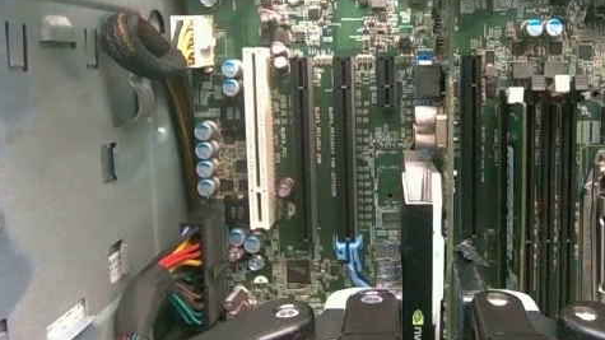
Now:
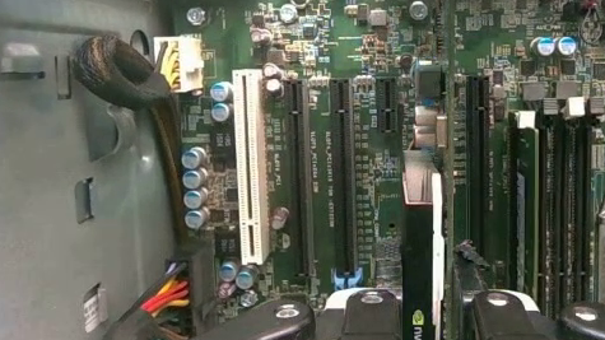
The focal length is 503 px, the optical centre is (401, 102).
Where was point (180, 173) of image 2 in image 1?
[192, 144]
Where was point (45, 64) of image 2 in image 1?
[76, 35]
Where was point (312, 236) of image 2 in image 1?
[316, 204]
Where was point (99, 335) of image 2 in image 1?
[122, 286]
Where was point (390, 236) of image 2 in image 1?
[388, 205]
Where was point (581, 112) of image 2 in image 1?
[566, 89]
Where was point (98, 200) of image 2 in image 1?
[121, 164]
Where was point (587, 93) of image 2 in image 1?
[573, 72]
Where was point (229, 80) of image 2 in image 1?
[239, 58]
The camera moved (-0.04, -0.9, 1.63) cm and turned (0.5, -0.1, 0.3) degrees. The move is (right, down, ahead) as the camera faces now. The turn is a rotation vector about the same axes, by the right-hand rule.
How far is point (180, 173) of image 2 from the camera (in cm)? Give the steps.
In image 1: (192, 144)
Lens distortion: small
Corrected for the turn = (192, 144) rotated by (-0.5, 0.1, -0.3) degrees = (193, 149)
Disparity in y = 149 - 173 = -24 px
Pixels from centre = 149 - 102 = 47 px
Depth = (focal length * move down - pixels from centre * move ahead) / disparity = (503 * (-0.9) - 47 * 1.63) / (-24) = (-452.7 - 76.61) / (-24) = -529.31 / (-24) = 22.1 cm
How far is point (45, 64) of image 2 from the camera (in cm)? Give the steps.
In image 1: (76, 35)
Lens distortion: small
Corrected for the turn = (76, 35) rotated by (-0.5, 0.1, -0.3) degrees = (77, 41)
Disparity in x = 77 - 45 = 32 px
Pixels from centre = 77 - 401 = -324 px
Depth = (focal length * move right - pixels from centre * move ahead) / disparity = (503 * (-0.04) - (-324) * 1.63) / 32 = (-20.12 - (-528.12)) / 32 = 508 / 32 = 15.9 cm
